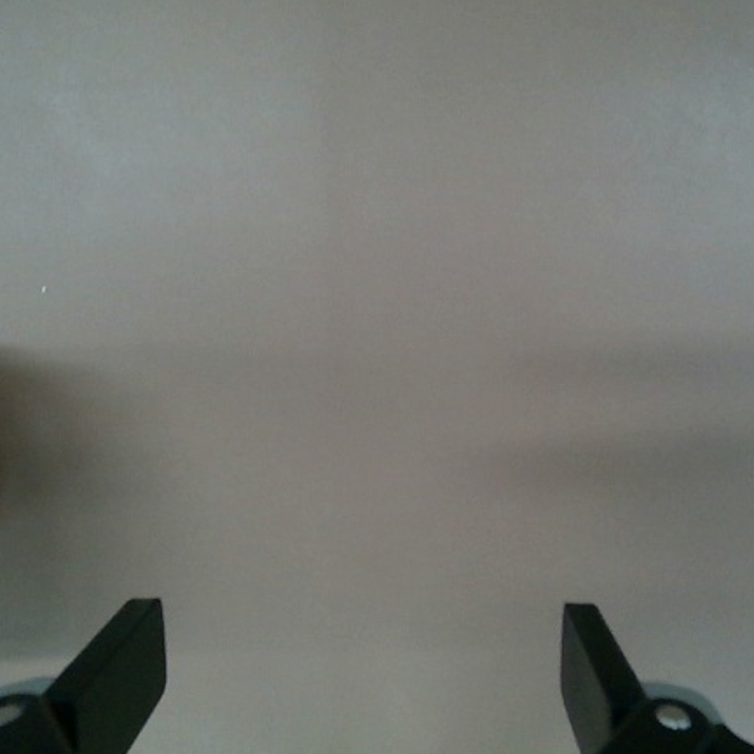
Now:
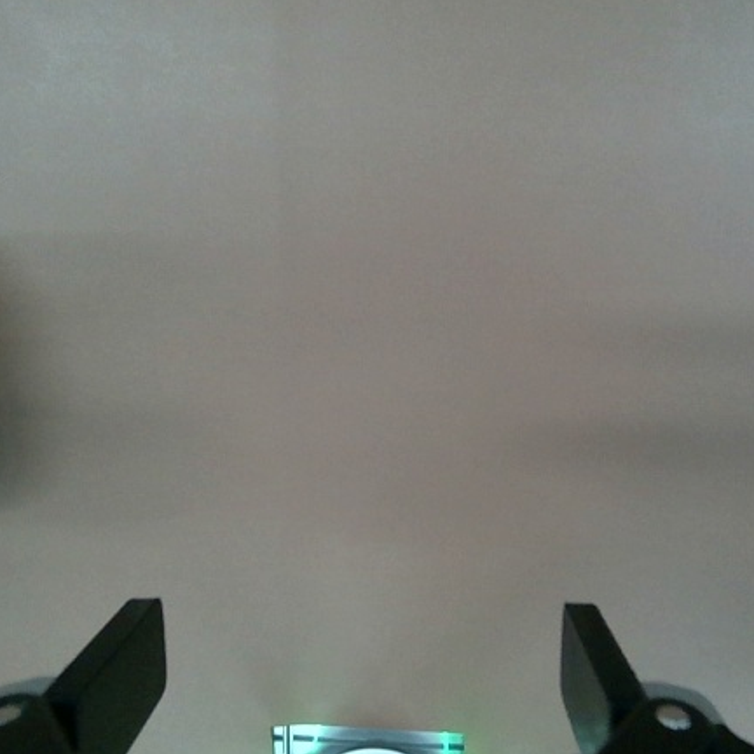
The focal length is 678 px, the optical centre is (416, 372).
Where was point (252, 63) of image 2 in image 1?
[300, 175]
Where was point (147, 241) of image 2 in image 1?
[197, 349]
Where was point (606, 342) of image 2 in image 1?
[651, 424]
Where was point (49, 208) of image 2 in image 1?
[98, 321]
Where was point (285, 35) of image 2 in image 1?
[333, 148]
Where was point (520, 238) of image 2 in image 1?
[565, 328]
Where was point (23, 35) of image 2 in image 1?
[75, 158]
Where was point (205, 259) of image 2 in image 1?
[255, 363]
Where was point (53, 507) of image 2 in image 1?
[97, 619]
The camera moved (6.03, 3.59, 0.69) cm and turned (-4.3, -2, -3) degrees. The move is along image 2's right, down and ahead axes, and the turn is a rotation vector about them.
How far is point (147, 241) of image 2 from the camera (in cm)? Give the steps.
Same point in image 1: (197, 349)
Lens distortion: small
Corrected for the turn = (197, 349) rotated by (4.3, 2, 3) degrees = (224, 288)
Disparity in x = 224 - 147 = 77 px
Pixels from centre = 224 - 416 = -192 px
Depth = (focal length · move right - pixels from centre · move ahead) / disparity = (678 · 6.03 - (-192) · 0.69) / 77 = (4088.34 - (-132.48)) / 77 = 4220.82 / 77 = 54.8 cm
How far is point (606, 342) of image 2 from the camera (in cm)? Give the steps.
Same point in image 1: (651, 424)
Lens distortion: small
Corrected for the turn = (651, 424) rotated by (4.3, 2, 3) degrees = (675, 386)
Disparity in x = 675 - 606 = 69 px
Pixels from centre = 675 - 416 = 259 px
Depth = (focal length · move right - pixels from centre · move ahead) / disparity = (678 · 6.03 - 259 · 0.69) / 69 = (4088.34 - 178.71) / 69 = 3909.63 / 69 = 56.7 cm
